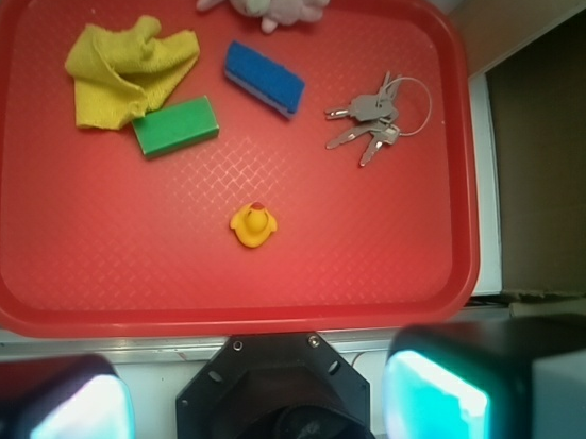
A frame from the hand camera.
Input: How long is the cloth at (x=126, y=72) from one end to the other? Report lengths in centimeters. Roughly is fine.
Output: 9 cm
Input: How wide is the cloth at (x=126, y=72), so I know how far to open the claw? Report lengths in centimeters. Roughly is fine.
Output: 6 cm
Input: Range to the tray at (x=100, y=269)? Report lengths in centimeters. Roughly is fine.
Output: 26 cm
